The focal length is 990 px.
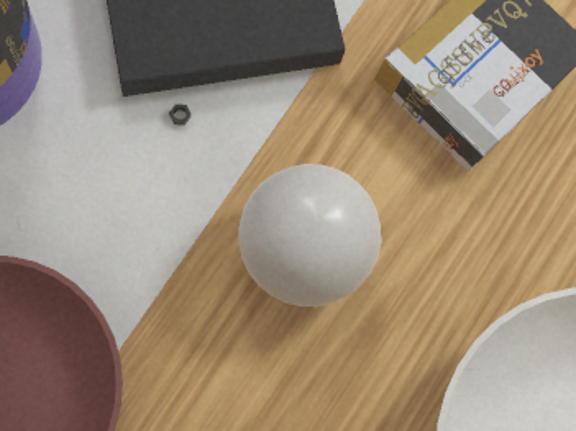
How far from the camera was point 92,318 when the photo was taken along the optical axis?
453mm

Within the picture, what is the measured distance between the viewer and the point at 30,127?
0.495m

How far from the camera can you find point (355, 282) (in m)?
0.446

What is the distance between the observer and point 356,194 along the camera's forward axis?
0.444 m

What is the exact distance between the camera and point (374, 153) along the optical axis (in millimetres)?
510

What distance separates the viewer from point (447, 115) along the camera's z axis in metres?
0.488

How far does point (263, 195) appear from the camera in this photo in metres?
0.444
